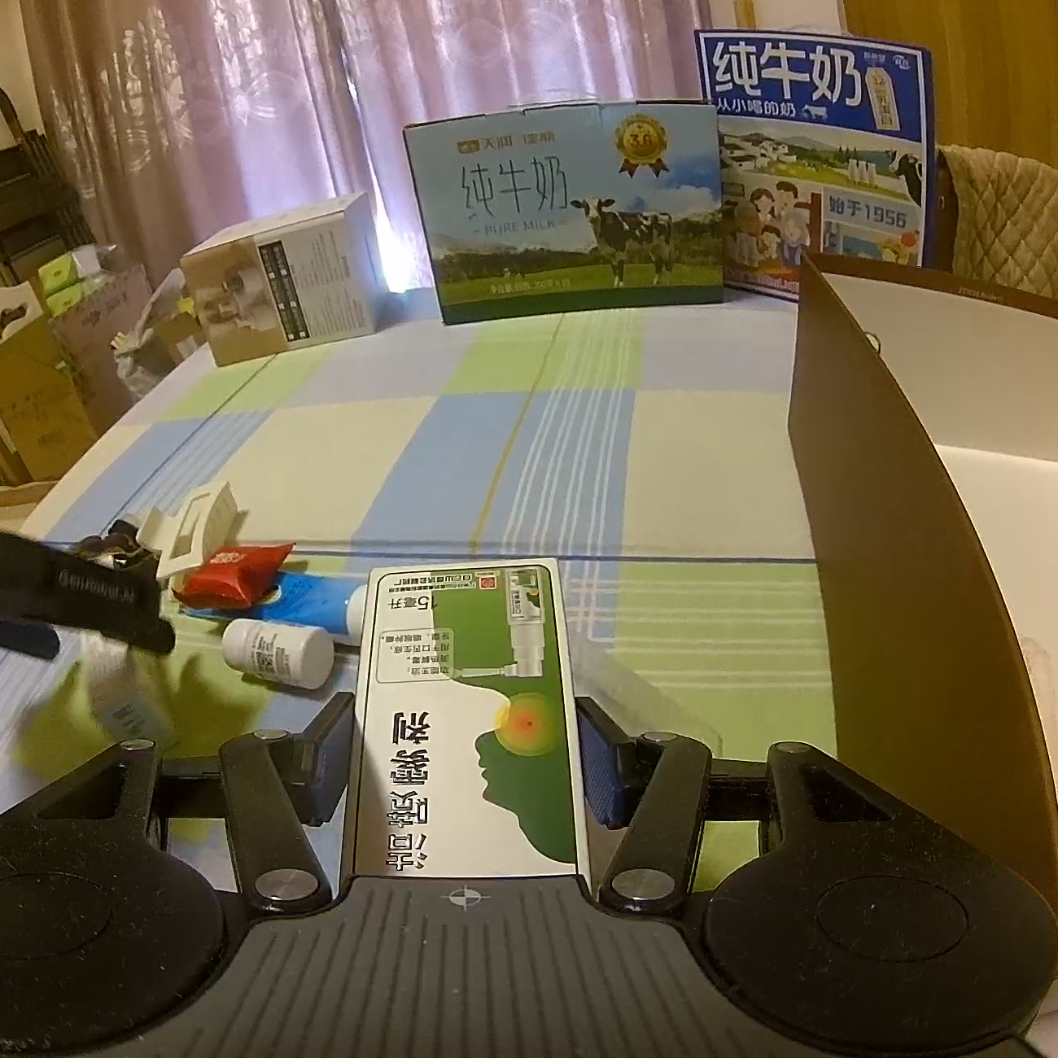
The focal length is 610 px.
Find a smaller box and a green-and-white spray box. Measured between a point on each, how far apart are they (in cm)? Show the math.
Smaller box: pixel (286, 276), depth ≈ 53.5 cm
Green-and-white spray box: pixel (465, 717), depth ≈ 12.4 cm
Offset across the image ≈ 35.6 cm
Depth offset = 53.5 − 12.4 = 41.1 cm
Distance = √(offset across the image² + depth offset²) = √(35.6² + 41.1²) = 54.4 cm
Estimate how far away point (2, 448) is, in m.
1.13
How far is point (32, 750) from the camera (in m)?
0.25
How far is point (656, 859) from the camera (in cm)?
6.1
